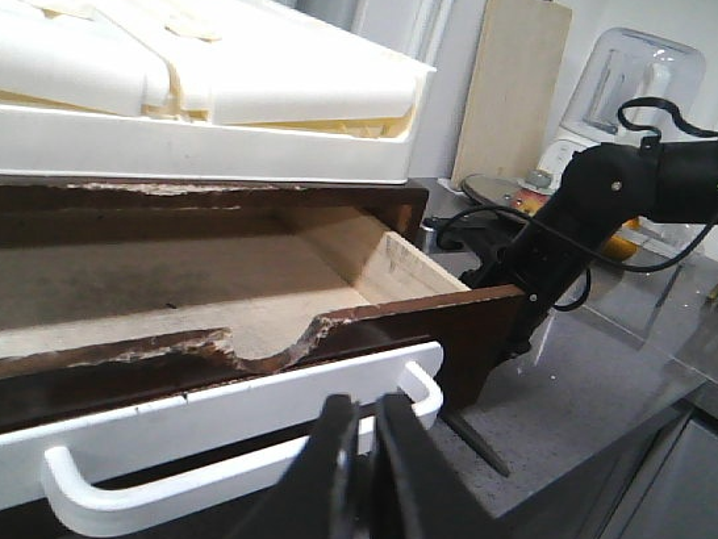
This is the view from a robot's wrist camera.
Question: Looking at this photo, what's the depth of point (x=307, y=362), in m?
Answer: Point (x=307, y=362) sits about 0.268 m away.

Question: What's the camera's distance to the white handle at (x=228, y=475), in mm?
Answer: The depth is 217 mm.

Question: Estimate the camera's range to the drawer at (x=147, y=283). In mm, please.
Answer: I'd estimate 381 mm.

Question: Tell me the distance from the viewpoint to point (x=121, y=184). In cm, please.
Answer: It's about 28.3 cm away.

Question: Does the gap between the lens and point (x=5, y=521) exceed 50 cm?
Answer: no

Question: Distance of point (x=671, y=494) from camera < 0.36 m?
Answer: no

